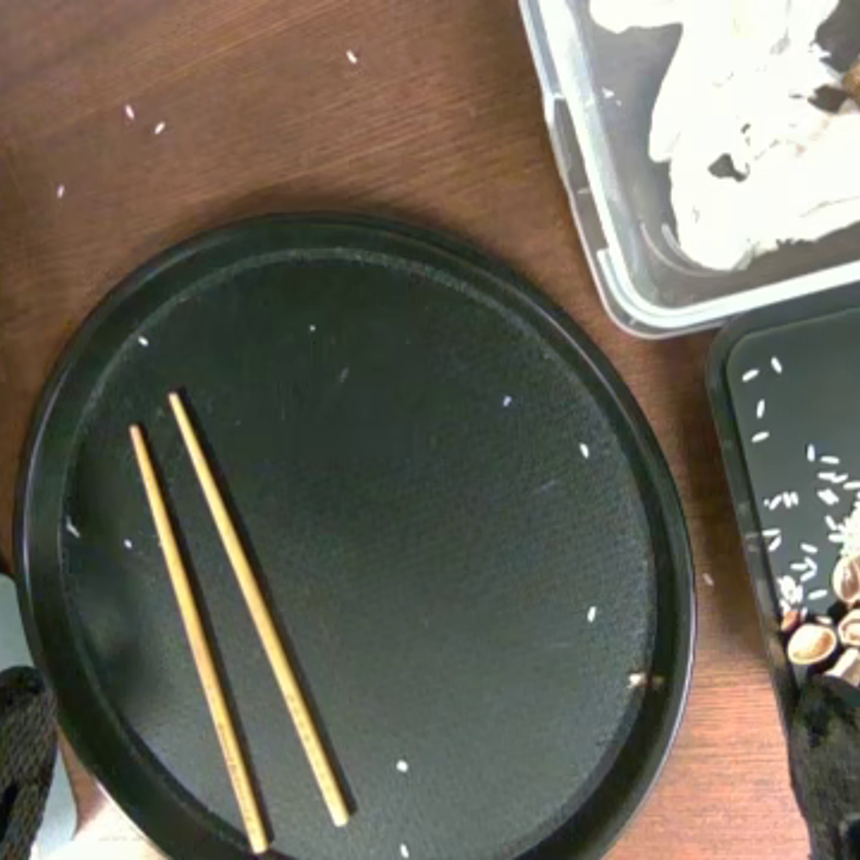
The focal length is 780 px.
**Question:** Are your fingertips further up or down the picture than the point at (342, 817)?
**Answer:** Up.

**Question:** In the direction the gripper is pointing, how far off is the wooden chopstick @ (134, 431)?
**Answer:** 309 mm.

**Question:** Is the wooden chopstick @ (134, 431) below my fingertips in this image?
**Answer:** No.

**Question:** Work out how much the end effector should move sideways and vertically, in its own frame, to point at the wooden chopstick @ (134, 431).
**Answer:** 156 mm to the left, 105 mm down.

